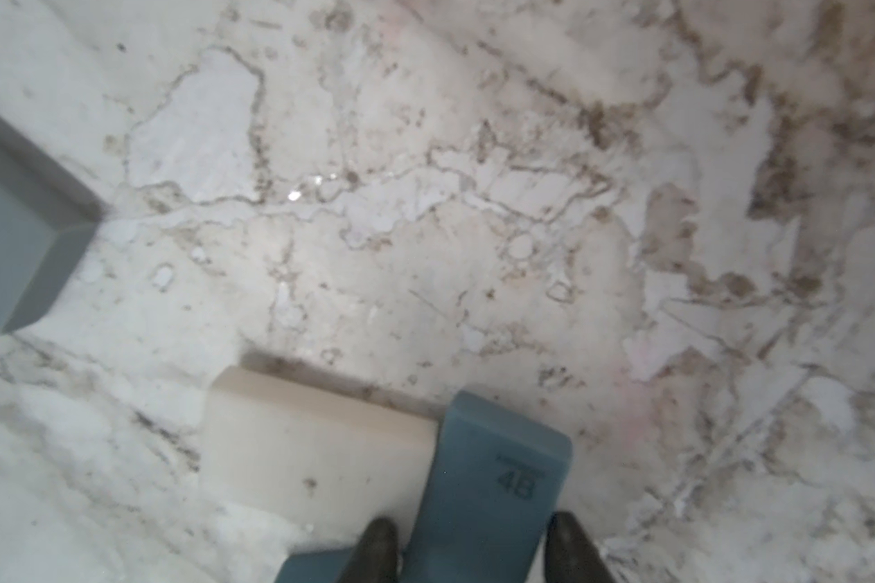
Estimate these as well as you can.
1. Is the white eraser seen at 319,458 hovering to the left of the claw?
yes
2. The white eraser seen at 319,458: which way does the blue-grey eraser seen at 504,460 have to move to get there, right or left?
left
